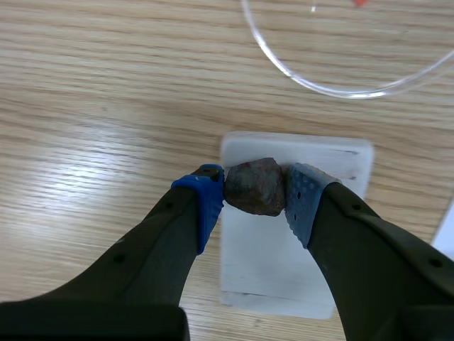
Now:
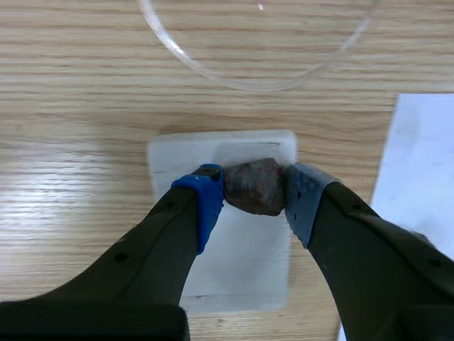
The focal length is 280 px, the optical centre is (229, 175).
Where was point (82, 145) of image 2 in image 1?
[157, 133]
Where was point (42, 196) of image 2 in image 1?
[112, 177]
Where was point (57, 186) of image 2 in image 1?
[127, 169]
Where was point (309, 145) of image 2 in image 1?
[383, 159]
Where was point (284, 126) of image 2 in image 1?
[360, 136]
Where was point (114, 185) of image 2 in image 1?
[180, 174]
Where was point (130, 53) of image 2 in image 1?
[219, 48]
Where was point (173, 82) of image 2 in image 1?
[256, 81]
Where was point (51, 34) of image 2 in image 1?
[148, 25]
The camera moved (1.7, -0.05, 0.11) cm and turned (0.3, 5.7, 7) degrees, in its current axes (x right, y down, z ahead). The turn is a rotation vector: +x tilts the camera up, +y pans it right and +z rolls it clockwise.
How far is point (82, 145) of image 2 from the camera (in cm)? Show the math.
In image 1: (157, 133)
Lens distortion: small
Without the rotation = (157, 133) rotated by (-0.3, -5.7, -7) degrees = (122, 144)
Shift in x = 122 - 82 = 40 px
Pixels from centre = 122 - 229 = -107 px
Depth = (focal length × move right - pixels from centre × move ahead) / shift = (280 × 1.7 - (-107) × 0.11) / 40 = (476 - (-11.77)) / 40 = 487.77 / 40 = 12.2 cm
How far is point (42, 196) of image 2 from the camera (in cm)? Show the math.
In image 1: (112, 177)
Lens distortion: small
Without the rotation = (112, 177) rotated by (-0.3, -5.7, -7) degrees = (79, 195)
Shift in x = 79 - 42 = 37 px
Pixels from centre = 79 - 229 = -150 px
Depth = (focal length × move right - pixels from centre × move ahead) / shift = (280 × 1.7 - (-150) × 0.11) / 37 = (476 - (-16.5)) / 37 = 492.5 / 37 = 13.3 cm
